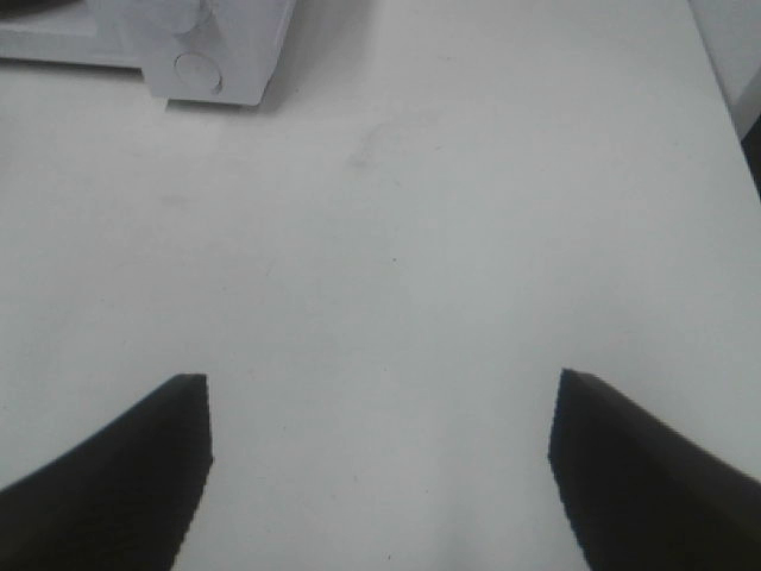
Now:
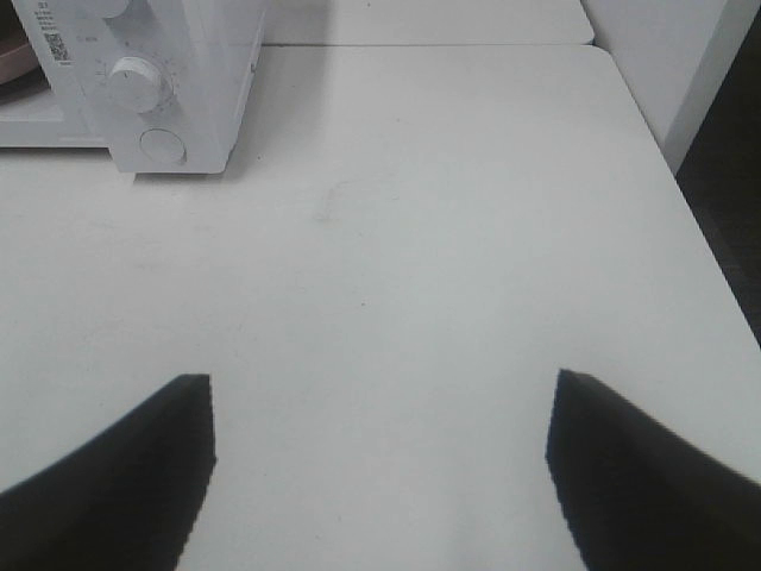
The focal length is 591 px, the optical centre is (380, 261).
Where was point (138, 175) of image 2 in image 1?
[171, 101]
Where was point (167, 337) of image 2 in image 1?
[193, 274]
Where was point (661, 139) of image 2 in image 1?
[733, 99]
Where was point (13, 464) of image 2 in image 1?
[36, 391]
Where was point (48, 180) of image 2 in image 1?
[79, 98]
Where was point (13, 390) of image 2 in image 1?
[38, 316]
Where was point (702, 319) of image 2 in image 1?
[757, 303]
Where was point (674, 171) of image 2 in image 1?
[742, 136]
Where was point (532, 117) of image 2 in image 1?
[593, 65]
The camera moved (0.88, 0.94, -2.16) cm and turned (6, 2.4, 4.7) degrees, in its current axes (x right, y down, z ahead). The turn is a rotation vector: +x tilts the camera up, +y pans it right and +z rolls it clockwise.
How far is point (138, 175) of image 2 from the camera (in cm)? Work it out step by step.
In image 1: (171, 101)
Lens distortion: small
Without the rotation = (171, 101) rotated by (-6, -2.4, -4.7) degrees = (138, 182)
Parallax in y = 182 − 175 = 7 px, too small to triangulate
Depth by eye ≈ 54.4 cm
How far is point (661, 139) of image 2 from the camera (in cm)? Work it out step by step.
In image 1: (733, 99)
Lens distortion: small
Without the rotation = (733, 99) rotated by (-6, -2.4, -4.7) degrees = (681, 141)
Parallax in x = 681 − 661 = 20 px
Pixels from centre = 681 − 380 = 301 px
Depth = (focal length × move right − pixels from centre × move ahead) / parallax = (591 × 0.88 − 301 × (-2.16)) / 20 = (520.08 − (-650.16)) / 20 = 1170.24 / 20 = 58.5 cm
